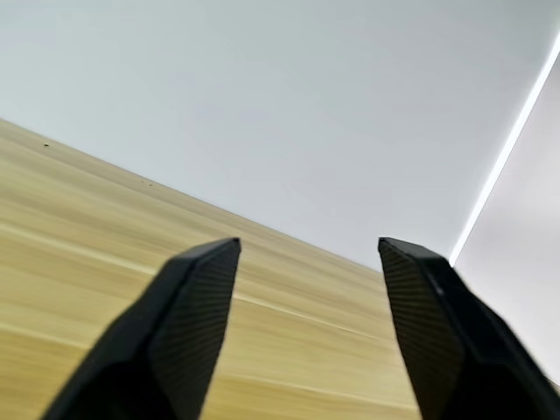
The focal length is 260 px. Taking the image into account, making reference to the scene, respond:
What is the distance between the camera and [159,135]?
1.656ft

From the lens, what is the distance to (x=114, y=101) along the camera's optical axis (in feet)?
1.56

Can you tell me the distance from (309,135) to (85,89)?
41.5 cm

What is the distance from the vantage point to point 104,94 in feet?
1.54

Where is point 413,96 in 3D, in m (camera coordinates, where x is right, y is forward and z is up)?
(0.281, 0.577, 0.278)

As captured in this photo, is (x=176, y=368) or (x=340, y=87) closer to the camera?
(x=176, y=368)

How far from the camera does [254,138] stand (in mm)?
541

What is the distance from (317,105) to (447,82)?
0.30 m

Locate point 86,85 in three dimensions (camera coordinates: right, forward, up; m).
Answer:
(-0.344, 0.461, 0.243)

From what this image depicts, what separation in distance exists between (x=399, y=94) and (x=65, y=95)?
0.64 m

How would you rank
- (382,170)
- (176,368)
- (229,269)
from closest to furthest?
(176,368), (229,269), (382,170)

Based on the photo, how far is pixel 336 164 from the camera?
590 millimetres

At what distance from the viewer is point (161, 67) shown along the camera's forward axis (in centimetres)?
47.8

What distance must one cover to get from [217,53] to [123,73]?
6.62 inches

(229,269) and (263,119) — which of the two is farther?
(263,119)

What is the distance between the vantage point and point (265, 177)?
1.857ft

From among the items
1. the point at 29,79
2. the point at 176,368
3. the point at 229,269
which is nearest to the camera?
the point at 176,368

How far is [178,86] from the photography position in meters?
0.49

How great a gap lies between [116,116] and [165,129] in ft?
0.28

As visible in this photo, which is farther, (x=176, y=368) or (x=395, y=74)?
(x=395, y=74)

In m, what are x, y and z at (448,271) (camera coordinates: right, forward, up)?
(0.042, 0.069, -0.012)

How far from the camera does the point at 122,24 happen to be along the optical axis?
44.8cm

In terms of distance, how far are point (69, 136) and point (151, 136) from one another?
0.457ft
